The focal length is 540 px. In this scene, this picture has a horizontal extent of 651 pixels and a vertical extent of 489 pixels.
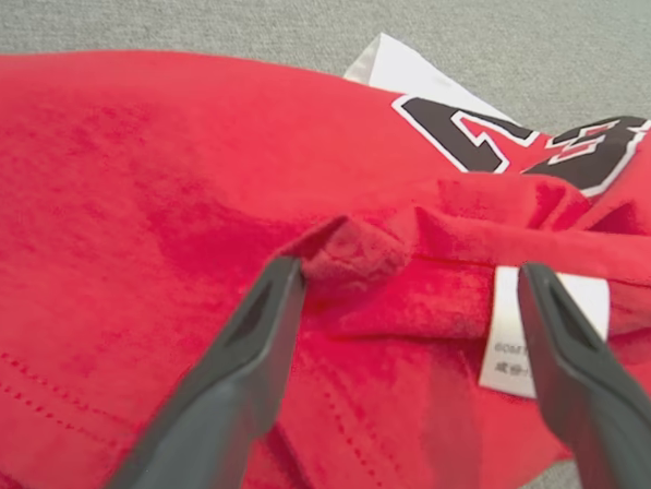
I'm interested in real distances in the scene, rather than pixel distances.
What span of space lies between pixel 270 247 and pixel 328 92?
5.6 cm

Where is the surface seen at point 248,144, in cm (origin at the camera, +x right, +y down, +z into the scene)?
(-1.8, -2.4, 13.3)

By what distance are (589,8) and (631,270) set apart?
28.8 cm

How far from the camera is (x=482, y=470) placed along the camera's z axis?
0.364 feet

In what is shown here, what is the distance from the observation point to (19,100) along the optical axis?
0.124m

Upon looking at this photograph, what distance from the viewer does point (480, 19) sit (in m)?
0.266

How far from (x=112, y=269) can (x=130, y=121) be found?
34 mm

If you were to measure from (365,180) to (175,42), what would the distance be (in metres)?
0.089

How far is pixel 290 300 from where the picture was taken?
95 mm

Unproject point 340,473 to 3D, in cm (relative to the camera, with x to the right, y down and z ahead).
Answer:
(0.3, 4.4, 10.3)

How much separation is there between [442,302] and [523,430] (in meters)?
0.036

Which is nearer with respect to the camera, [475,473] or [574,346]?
[574,346]

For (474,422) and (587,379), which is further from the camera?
(474,422)

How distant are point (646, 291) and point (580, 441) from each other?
0.064 metres

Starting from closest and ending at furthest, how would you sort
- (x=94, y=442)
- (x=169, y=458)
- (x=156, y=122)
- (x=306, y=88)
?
(x=169, y=458), (x=94, y=442), (x=156, y=122), (x=306, y=88)

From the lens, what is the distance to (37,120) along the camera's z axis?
4.87 inches

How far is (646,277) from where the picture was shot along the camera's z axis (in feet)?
0.388

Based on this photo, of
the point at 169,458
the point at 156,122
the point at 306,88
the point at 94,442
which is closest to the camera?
the point at 169,458

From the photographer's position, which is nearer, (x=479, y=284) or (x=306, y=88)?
(x=479, y=284)

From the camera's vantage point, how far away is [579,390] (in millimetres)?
73

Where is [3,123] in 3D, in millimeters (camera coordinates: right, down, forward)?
(-69, -26, 122)

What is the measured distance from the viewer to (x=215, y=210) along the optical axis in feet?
0.407

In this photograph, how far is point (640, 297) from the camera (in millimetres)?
118
